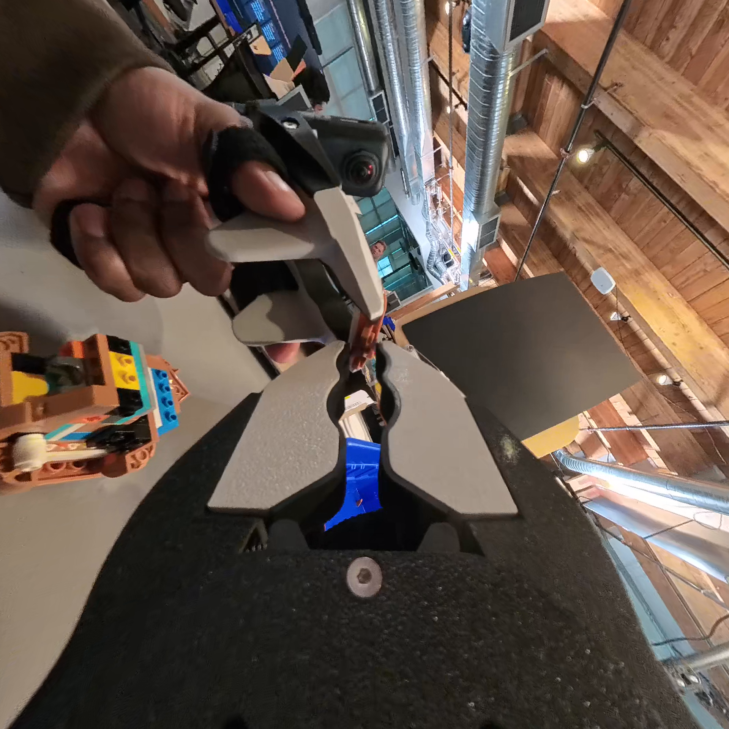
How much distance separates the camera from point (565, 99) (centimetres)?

299.2

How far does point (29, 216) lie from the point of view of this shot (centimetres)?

17.9

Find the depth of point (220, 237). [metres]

0.116

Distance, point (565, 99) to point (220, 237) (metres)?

4.338

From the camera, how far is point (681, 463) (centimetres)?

355.6

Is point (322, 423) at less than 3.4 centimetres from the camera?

no

